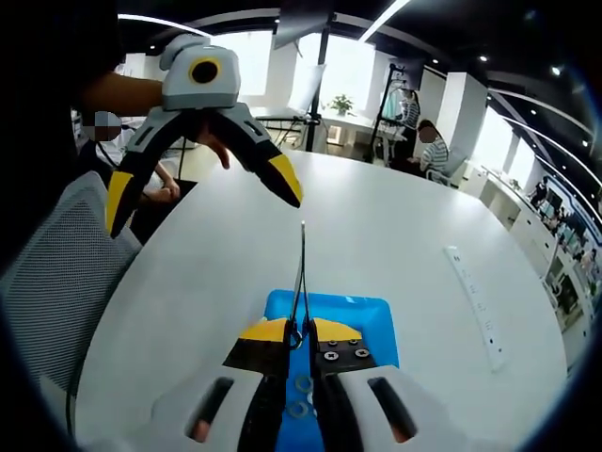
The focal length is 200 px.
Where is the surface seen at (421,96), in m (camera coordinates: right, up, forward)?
(2.393, 2.677, 2.772)

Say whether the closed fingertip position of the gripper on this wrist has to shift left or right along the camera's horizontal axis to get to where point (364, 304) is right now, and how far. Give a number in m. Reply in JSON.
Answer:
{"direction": "right", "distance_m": 0.059}

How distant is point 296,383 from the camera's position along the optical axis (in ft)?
0.493

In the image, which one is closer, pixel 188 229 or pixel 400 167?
pixel 188 229

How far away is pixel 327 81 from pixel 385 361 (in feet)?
13.354

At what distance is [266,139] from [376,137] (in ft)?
7.271

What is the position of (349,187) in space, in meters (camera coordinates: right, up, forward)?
(0.122, 0.110, 0.500)

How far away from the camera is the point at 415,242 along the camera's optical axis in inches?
14.06

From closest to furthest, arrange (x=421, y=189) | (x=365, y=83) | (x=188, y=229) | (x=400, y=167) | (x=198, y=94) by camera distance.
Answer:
(x=198, y=94), (x=188, y=229), (x=421, y=189), (x=400, y=167), (x=365, y=83)

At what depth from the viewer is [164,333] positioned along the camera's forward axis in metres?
0.162

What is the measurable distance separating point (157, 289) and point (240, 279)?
0.390 feet

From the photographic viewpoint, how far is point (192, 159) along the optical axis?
240.8 cm

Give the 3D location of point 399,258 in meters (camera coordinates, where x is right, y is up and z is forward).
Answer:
(0.169, -0.049, 0.316)

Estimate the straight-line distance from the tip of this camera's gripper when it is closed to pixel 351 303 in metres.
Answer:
0.077

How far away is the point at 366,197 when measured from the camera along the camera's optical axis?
1.553 ft

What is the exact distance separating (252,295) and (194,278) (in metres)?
0.084

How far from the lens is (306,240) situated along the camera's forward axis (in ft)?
1.053

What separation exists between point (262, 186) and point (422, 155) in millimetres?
1784

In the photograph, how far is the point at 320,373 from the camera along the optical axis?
6.0 centimetres

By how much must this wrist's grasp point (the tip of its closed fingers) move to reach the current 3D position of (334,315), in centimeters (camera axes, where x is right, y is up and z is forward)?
(3.0, -3.0, 7.2)

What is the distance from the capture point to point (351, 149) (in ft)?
8.693

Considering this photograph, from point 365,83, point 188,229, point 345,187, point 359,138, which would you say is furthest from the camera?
point 365,83

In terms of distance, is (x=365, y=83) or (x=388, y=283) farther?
(x=365, y=83)

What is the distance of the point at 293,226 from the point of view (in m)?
0.346

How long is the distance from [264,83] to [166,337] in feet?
11.406

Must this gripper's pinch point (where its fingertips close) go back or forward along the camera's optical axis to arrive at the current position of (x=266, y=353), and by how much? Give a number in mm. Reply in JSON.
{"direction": "back", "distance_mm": 56}
